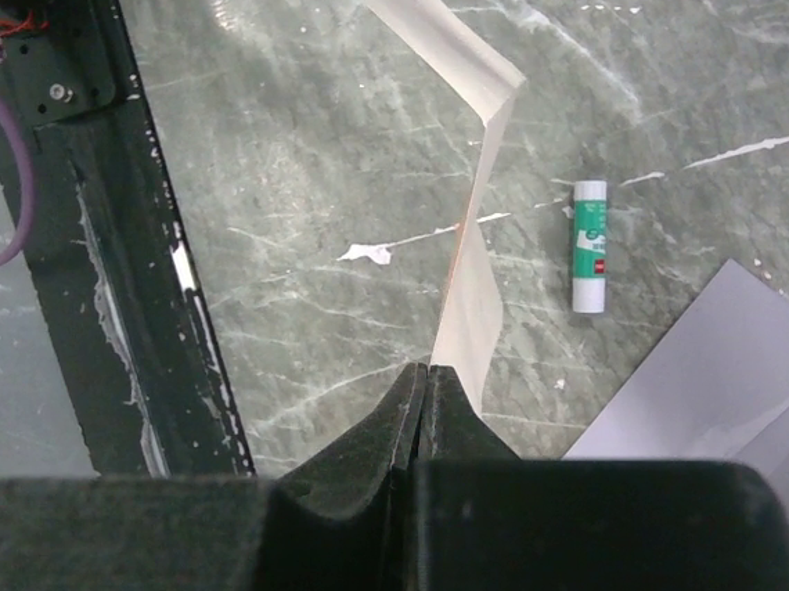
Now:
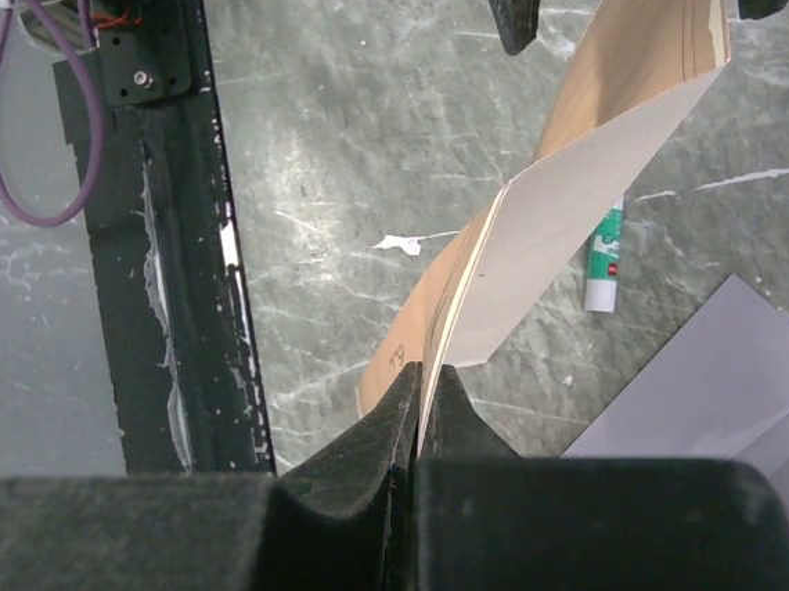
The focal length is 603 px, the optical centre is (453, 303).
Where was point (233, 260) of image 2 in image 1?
[190, 285]
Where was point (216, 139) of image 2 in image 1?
[153, 152]
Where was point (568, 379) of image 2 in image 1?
[560, 383]
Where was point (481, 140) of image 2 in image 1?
[445, 131]
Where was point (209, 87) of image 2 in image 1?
[138, 94]
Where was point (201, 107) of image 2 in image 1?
[132, 117]
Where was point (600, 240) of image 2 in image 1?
[584, 235]
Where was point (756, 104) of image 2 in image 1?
[747, 67]
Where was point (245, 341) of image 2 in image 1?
[214, 369]
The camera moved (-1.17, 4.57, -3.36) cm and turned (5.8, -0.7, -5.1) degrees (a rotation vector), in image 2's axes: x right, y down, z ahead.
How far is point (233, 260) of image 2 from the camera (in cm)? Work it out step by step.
In image 1: (190, 285)
Lens distortion: small
Without the rotation = (190, 285) rotated by (-5.8, 0.7, 5.1) degrees = (199, 323)
Parallax in y = 323 - 260 = 63 px
Pixels from centre = 323 - 303 = 20 px
Depth = (focal length * move down - pixels from centre * move ahead) / parallax = (603 * 4.57 - 20 * (-3.36)) / 63 = (2755.71 - (-67.2)) / 63 = 2822.91 / 63 = 44.8 cm
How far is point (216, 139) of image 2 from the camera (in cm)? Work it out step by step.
In image 1: (153, 152)
Lens distortion: small
Without the rotation = (153, 152) rotated by (-5.8, 0.7, 5.1) degrees = (180, 191)
Parallax in y = 191 - 139 = 52 px
Pixels from centre = 191 - 303 = -112 px
Depth = (focal length * move down - pixels from centre * move ahead) / parallax = (603 * 4.57 - (-112) * (-3.36)) / 52 = (2755.71 - 376.32) / 52 = 2379.39 / 52 = 45.8 cm
